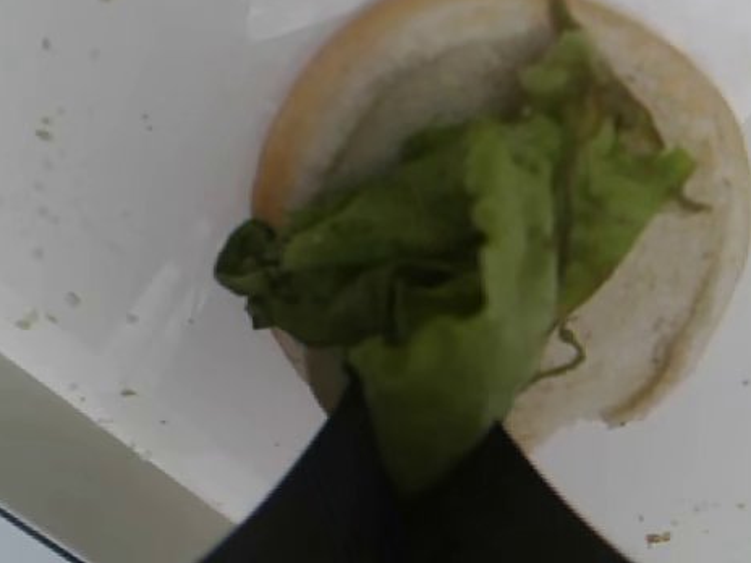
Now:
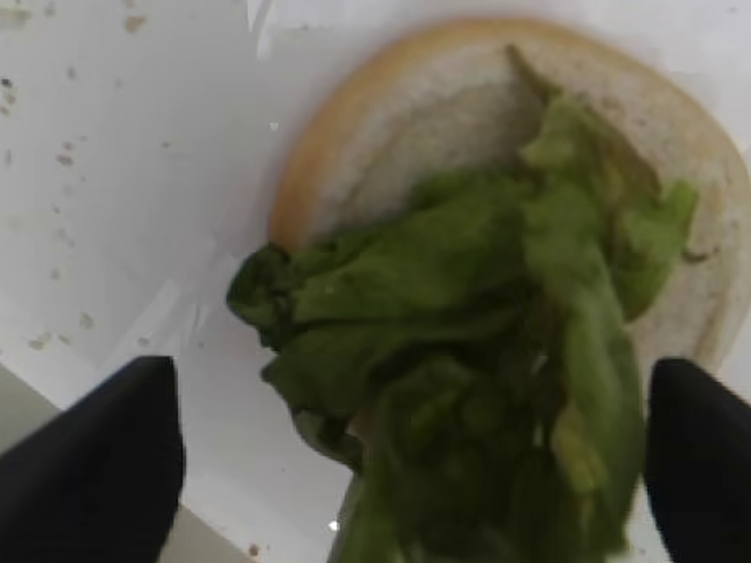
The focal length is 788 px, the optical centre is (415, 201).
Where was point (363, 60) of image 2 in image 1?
[345, 24]
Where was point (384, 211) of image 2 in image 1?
[369, 177]
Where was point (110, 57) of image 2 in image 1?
[86, 27]
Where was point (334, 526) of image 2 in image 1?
hidden
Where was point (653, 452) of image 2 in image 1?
on the gripper
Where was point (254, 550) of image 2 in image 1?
hidden
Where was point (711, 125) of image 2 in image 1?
[702, 81]
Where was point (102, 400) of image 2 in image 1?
on the gripper
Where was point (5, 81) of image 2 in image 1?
out of view
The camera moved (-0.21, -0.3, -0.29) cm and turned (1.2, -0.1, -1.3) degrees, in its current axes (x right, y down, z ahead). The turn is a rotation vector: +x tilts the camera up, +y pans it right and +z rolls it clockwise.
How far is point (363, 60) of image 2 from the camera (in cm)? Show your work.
Same point in image 1: (345, 24)
Lens distortion: small
Without the rotation = (345, 24) rotated by (-1.2, 0.1, 1.3) degrees = (351, 40)
Parallax in y = 40 − 60 = -20 px
Pixels from centre = 40 − 201 = -161 px
Depth = (focal length × move down − pixels from centre × move ahead) ÷ parallax = (788 × (-0.3) − (-161) × (-0.29)) ÷ (-20) = (-236.4 − 46.69) ÷ (-20) = -283.09 ÷ (-20) = 14.2 cm
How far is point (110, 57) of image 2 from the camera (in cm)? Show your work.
Same point in image 1: (86, 27)
Lens distortion: small
Without the rotation = (86, 27) rotated by (-1.2, 0.1, 1.3) degrees = (93, 37)
Parallax in y = 37 − 57 = -20 px
Pixels from centre = 37 − 201 = -164 px
Depth = (focal length × move down − pixels from centre × move ahead) ÷ parallax = (788 × (-0.3) − (-164) × (-0.29)) ÷ (-20) = (-236.4 − 47.56) ÷ (-20) = -283.96 ÷ (-20) = 14.2 cm
